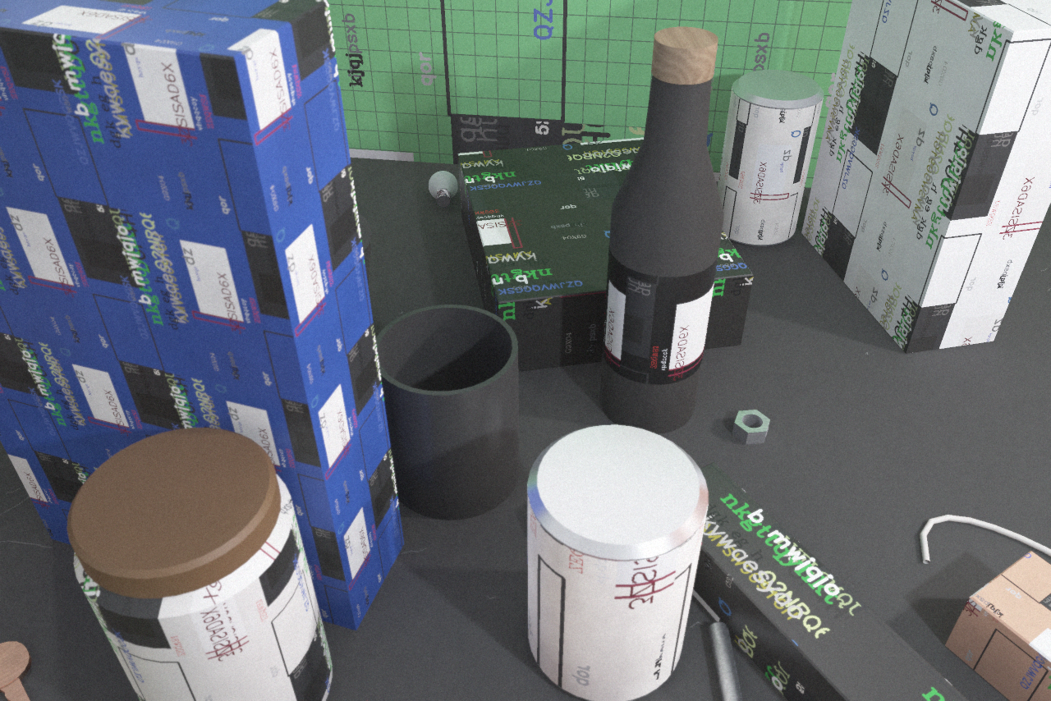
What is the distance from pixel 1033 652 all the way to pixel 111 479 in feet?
1.264

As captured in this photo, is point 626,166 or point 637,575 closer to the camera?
point 637,575

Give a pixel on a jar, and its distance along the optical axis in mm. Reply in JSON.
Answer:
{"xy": [200, 571], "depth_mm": 305}

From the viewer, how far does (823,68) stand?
2.392ft

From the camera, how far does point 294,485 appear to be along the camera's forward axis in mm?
377

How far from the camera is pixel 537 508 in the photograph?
1.166ft

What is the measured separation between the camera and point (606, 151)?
0.711 meters

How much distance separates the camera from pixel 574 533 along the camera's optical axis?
34.3 centimetres

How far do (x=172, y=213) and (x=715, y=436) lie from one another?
1.143ft

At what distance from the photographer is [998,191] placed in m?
0.530

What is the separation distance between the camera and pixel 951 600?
1.469 feet

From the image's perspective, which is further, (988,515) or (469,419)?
(988,515)

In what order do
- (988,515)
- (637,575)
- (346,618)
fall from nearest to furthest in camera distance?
(637,575) → (346,618) → (988,515)

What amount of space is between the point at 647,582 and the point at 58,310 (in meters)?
0.258

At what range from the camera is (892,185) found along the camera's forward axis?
589 mm

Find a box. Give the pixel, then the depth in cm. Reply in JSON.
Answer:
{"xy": [190, 261], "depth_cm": 31.5}

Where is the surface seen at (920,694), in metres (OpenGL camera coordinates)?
(0.163, -0.142, -0.367)

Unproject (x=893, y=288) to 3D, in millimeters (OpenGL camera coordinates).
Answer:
(250, 42, -604)

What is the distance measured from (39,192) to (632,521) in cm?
25.0
